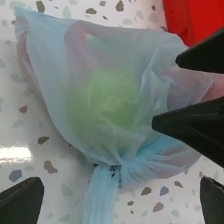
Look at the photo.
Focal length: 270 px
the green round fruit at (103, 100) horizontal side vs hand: Left.
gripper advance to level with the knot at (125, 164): 10.0cm.
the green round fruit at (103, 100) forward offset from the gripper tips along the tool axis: 12.1cm.
